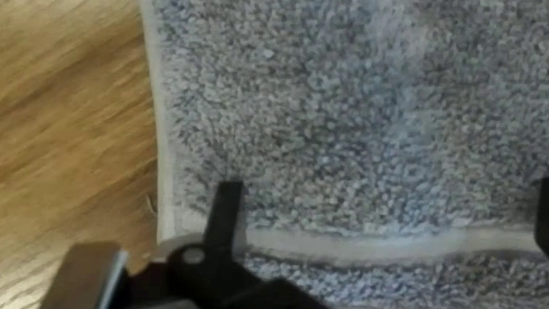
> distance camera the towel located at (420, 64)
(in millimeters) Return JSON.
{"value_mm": 163}
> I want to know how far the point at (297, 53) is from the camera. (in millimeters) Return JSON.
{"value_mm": 164}
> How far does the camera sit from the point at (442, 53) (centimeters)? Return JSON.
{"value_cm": 16.1}
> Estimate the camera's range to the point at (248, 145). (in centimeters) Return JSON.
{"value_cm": 17.6}
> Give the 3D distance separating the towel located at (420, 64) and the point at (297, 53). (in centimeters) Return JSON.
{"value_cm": 3.8}
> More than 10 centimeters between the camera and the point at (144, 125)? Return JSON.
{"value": true}
